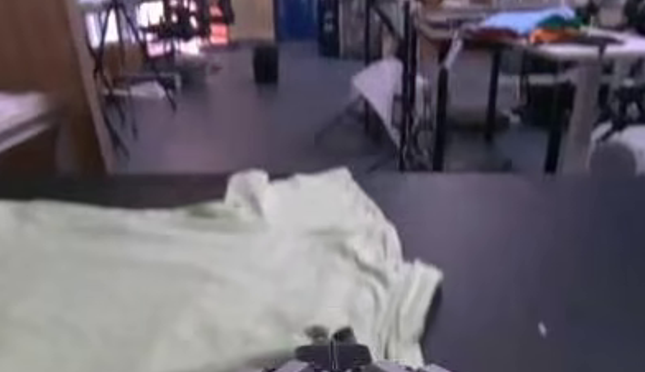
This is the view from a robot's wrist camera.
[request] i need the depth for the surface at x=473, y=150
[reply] 3.19 m
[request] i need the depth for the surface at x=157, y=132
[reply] 3.82 m
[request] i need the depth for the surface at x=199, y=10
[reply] 6.40 m
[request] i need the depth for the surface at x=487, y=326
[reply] 0.40 m
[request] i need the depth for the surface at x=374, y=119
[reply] 3.62 m
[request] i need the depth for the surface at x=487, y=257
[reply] 0.49 m
